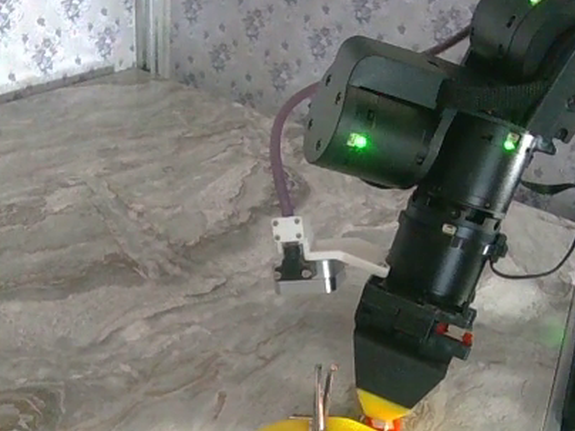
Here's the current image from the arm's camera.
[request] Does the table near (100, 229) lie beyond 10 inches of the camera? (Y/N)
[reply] Y.
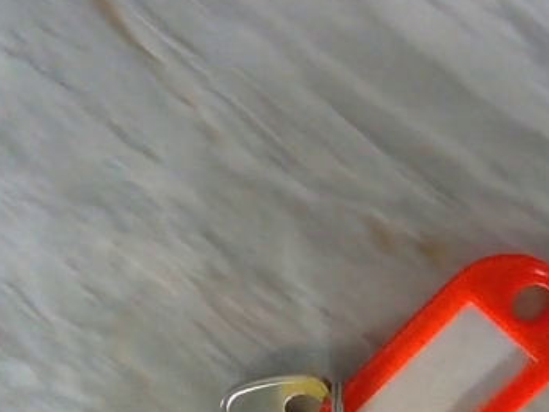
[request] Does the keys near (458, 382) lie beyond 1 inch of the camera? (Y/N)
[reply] Y.
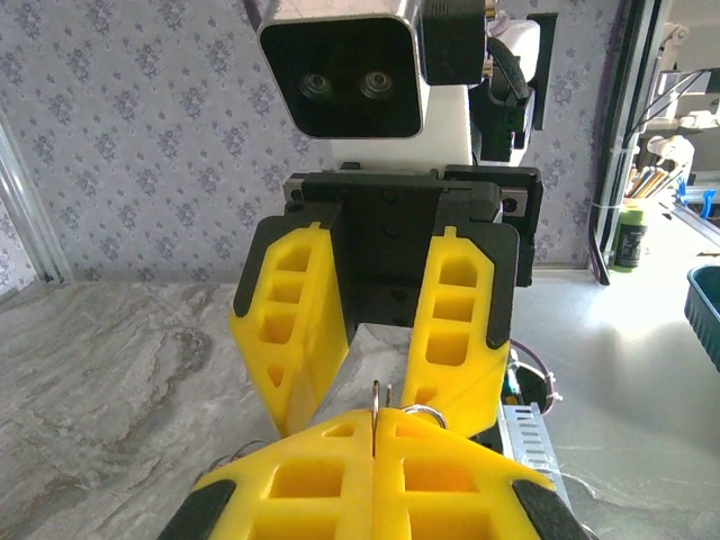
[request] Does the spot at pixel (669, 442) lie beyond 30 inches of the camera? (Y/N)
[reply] N.
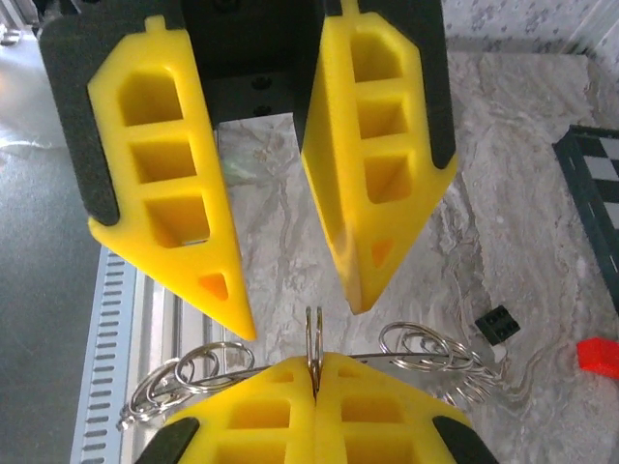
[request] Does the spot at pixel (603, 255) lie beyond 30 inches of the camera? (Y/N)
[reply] N.
